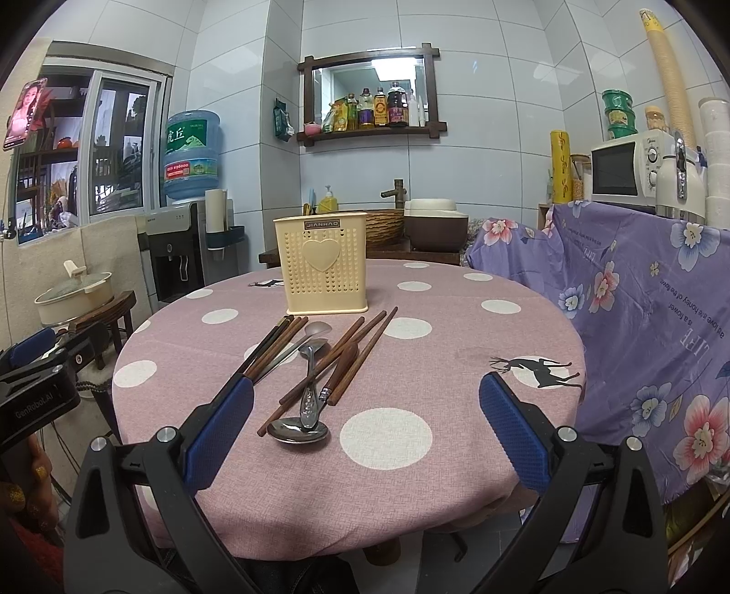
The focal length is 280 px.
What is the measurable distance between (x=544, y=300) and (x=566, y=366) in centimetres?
23.9

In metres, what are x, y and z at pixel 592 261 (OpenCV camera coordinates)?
(0.769, -0.114, 0.715)

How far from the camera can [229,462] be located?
164mm

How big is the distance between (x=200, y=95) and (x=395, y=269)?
1.352 metres

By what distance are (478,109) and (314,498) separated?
5.178 feet

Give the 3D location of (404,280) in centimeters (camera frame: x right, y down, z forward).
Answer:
(8.6, -3.3, 62.4)

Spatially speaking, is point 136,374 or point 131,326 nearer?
point 136,374

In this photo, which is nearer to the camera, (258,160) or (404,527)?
(404,527)

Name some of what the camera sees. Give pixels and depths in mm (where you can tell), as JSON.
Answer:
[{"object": "round pink polka-dot table", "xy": [456, 366], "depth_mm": 286}, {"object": "purple floral cloth", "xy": [638, 293]}, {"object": "cream perforated utensil holder", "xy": [325, 270], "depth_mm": 426}, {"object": "sink counter", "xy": [388, 229], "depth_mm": 1061}, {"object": "microwave", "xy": [632, 167]}]

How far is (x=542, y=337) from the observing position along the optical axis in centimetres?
32.7

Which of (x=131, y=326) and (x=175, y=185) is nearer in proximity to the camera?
(x=131, y=326)

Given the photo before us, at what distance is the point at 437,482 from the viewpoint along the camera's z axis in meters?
0.151

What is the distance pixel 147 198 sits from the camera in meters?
0.949

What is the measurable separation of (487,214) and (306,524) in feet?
4.768

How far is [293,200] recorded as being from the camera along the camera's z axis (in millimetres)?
1371

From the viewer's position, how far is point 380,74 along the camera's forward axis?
1.167 metres

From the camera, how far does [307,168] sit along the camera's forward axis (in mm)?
1405

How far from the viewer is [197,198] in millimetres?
946
